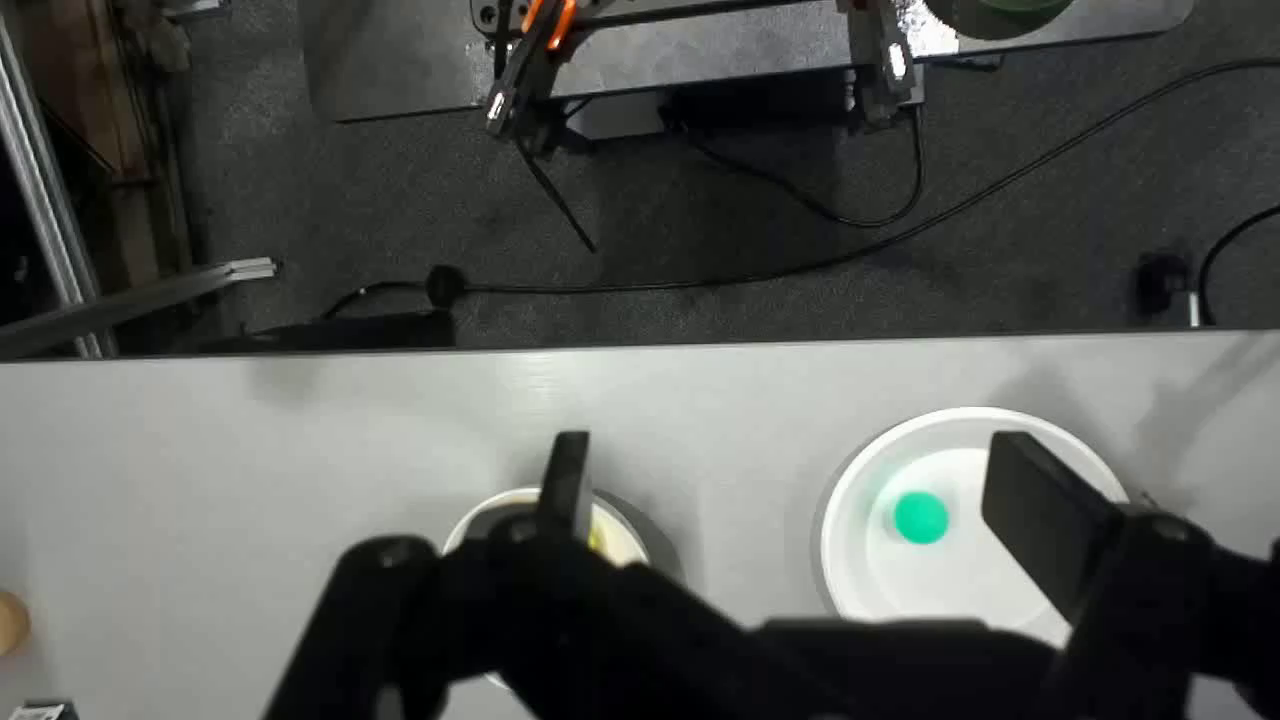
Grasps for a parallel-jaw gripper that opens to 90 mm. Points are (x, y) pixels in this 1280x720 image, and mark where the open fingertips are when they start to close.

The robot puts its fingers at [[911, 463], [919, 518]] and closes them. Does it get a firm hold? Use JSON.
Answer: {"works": false, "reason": "finger_hits_object"}

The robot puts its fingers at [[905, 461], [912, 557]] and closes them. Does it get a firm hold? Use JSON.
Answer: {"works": true}

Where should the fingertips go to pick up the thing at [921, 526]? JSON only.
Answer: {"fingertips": [[880, 523], [952, 494]]}

